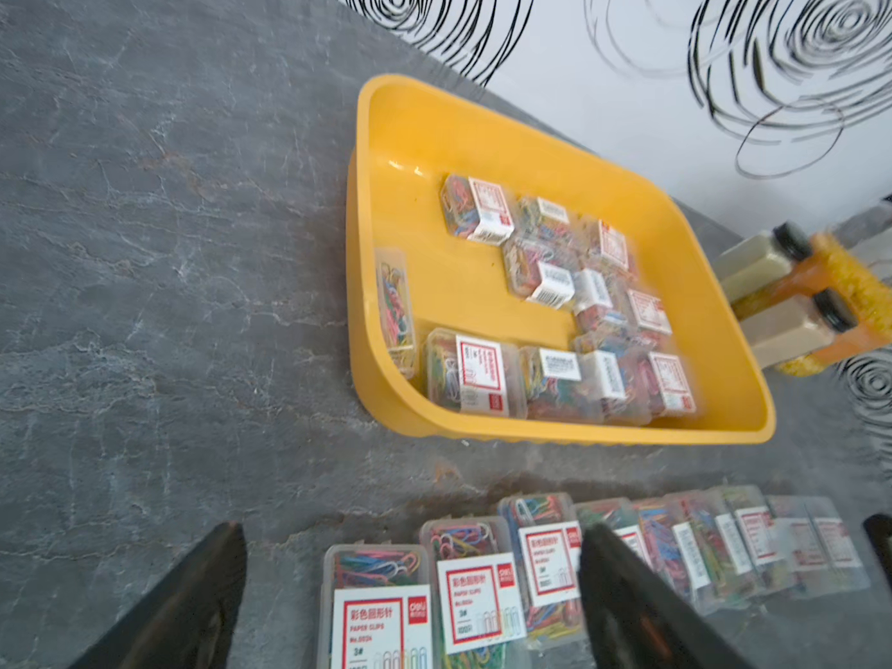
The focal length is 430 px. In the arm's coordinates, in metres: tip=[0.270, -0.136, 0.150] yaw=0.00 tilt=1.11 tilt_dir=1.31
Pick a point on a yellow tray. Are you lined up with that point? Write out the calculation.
Yellow tray: pixel (427, 134)
Spot straight below the gripper: (268, 565)
Offset right in the image ≈ 0.068 m
Offset up in the image ≈ 0.285 m
Image right, in the arm's axes = (cos(yaw), sin(yaw)) = (cos(0.00), sin(0.00)) = (1.000, 0.000)
Image up, in the arm's axes = (-sin(yaw), cos(yaw)) = (0.000, 1.000)
Move = offset right × image right + offset up × image up = 0.068 × (1.000, 0.000) + 0.285 × (0.000, 1.000) = (0.068, 0.285) m
New position = tip + move = (0.270, -0.136) + (0.068, 0.285) = (0.338, 0.149) m
Distance to move = √(0.068² + 0.285²) = 0.293 m
Lined up (within 0.02 m)? 0.293 ≥ 0.02, so no
